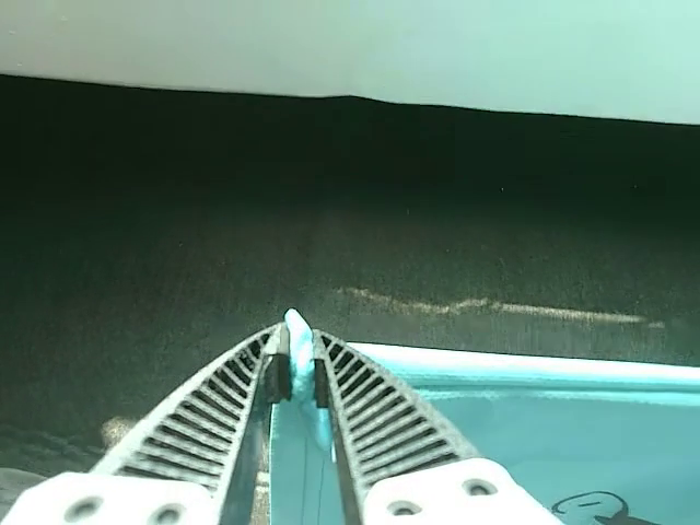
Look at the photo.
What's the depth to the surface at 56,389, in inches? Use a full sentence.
In camera coordinates, the surface at 56,389 has a depth of 12.5in.
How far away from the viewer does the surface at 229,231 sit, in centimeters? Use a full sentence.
In this image, the depth of the surface at 229,231 is roughly 36.0cm.
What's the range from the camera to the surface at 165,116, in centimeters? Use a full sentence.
Seen from the camera, the surface at 165,116 lies at a depth of 41.6cm.
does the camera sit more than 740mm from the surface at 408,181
no
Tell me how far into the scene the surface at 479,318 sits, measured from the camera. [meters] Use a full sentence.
The distance from the camera to the surface at 479,318 is 0.318m.
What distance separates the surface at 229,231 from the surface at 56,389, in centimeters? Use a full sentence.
The real-world distance between the surface at 229,231 and the surface at 56,389 is approximately 15.0cm.
